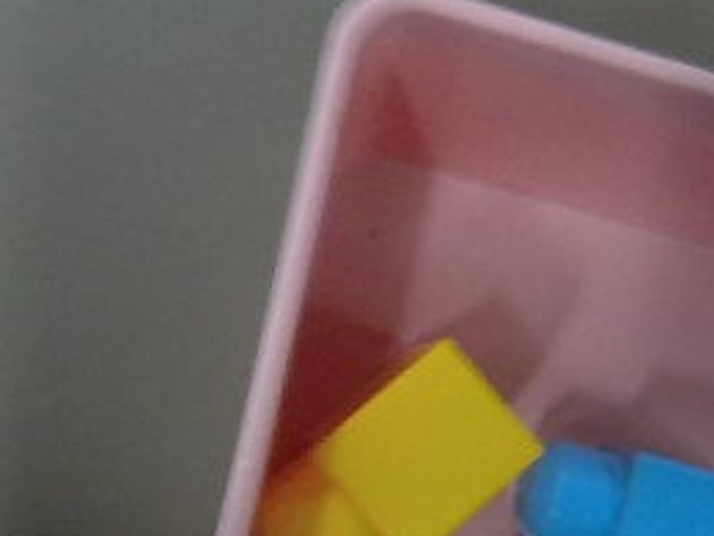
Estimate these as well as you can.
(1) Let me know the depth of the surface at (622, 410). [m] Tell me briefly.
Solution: Looks like 0.330 meters.
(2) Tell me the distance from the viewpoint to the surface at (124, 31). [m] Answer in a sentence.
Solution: It's about 0.326 meters away.
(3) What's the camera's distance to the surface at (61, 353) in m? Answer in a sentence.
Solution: It's roughly 0.319 meters from the lens.
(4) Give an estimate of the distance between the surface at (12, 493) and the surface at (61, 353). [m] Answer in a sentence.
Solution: That's roughly 0.037 meters.
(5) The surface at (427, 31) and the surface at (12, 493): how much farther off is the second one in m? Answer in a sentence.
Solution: That's about 0.079 meters.
